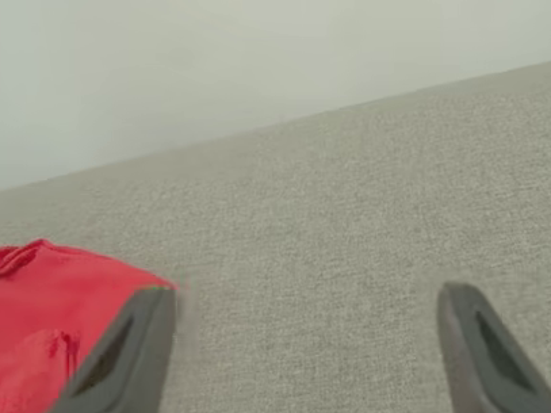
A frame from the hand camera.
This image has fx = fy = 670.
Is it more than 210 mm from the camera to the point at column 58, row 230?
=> Yep
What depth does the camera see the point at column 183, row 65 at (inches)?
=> Around 22.2 in
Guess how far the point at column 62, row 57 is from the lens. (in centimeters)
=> Around 57.3 cm
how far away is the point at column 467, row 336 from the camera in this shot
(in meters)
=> Around 0.092 m
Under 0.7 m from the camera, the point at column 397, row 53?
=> Yep
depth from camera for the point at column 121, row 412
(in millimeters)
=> Around 84 mm
